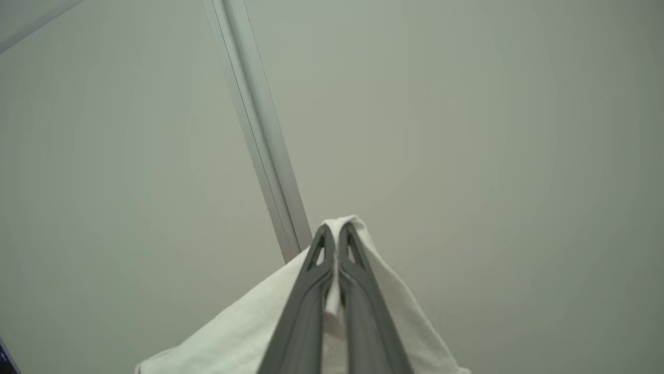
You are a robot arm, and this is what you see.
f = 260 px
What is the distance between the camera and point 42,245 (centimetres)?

46 centimetres, roughly.

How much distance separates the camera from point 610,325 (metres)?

I'd estimate 0.38 metres.

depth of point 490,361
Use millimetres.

About 414 millimetres from the camera.

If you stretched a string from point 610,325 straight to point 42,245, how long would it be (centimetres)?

About 101 centimetres apart.

